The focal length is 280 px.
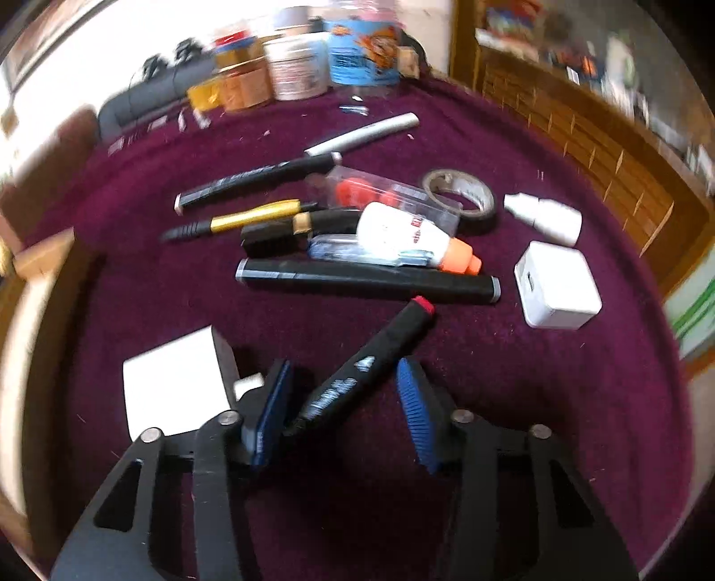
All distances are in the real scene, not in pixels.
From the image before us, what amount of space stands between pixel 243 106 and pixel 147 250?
28.5cm

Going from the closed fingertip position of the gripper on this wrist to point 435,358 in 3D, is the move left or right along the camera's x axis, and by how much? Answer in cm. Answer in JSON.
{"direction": "right", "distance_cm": 4.5}

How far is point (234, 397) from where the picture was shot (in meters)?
0.105

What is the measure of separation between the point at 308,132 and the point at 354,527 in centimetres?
33.8

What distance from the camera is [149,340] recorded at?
0.143 metres

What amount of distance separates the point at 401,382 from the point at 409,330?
0.027 meters

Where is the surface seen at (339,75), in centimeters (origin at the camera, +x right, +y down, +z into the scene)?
(-0.4, -30.5, 29.8)

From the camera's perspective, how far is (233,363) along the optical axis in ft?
0.400

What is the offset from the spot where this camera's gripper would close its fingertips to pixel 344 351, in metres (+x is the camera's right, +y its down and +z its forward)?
(0.000, -0.008, 0.006)

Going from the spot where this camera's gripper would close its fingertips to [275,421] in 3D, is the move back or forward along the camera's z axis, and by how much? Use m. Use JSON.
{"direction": "back", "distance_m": 0.045}

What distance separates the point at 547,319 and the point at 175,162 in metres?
0.396

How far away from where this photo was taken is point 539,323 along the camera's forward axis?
0.425 ft

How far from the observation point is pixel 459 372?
125 millimetres

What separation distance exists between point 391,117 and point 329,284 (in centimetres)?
25.3

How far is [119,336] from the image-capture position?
14.5 centimetres

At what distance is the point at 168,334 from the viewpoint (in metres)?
0.145

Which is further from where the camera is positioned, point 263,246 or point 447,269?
point 263,246

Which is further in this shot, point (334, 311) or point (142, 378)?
point (334, 311)

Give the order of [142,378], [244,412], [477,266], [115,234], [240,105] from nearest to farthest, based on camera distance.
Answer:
[244,412] → [142,378] → [477,266] → [115,234] → [240,105]

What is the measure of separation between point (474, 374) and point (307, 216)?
0.132 m

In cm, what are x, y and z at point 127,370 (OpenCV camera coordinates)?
(-10.9, 3.9, 10.3)

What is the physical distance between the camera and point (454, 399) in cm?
11.8

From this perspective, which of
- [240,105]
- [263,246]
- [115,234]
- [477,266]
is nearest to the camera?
[477,266]

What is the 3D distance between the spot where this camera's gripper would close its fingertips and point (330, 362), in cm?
0.9

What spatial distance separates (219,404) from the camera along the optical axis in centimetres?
9.6

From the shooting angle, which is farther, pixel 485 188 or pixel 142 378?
pixel 485 188

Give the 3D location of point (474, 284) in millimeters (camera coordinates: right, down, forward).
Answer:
(72, -4, 138)
